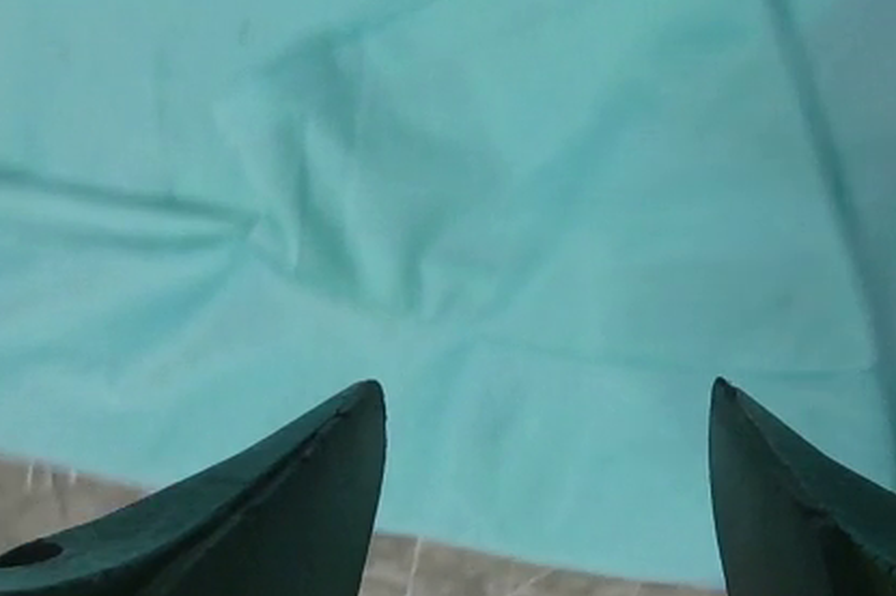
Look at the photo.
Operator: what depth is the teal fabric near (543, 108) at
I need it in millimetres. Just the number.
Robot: 242
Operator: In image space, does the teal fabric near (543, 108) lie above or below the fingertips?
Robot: above
